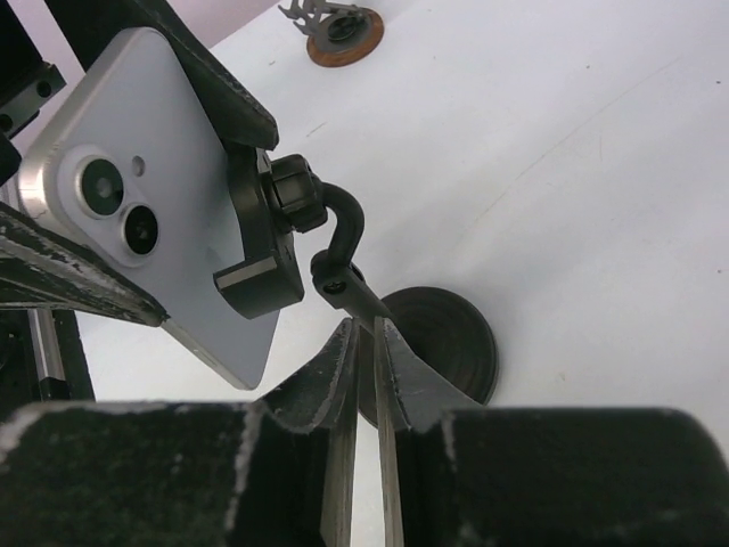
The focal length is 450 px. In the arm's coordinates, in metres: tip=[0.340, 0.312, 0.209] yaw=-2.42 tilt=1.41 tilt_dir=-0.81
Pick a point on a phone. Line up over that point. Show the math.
Phone: pixel (122, 176)
Going straight down, the gripper lands at: (440, 430)
Error right in the picture ≈ -0.049 m
Error up in the picture ≈ 0.023 m
Picture right, in the arm's axes = (cos(yaw), sin(yaw)) = (cos(-2.42), sin(-2.42)) = (-0.751, -0.661)
Picture up, in the arm's axes = (-sin(yaw), cos(yaw)) = (0.661, -0.751)
Move = error right * picture right + error up * picture up = -0.049 * (-0.751, -0.661) + 0.023 * (0.661, -0.751) = (0.052, 0.015) m
New position = tip + move = (0.340, 0.312) + (0.052, 0.015) = (0.392, 0.327) m
Length of the move = sqrt(0.052^2 + 0.015^2) = 0.054 m
Lined up to begin with (within 0.02 m)? 0.054 >= 0.02, so no
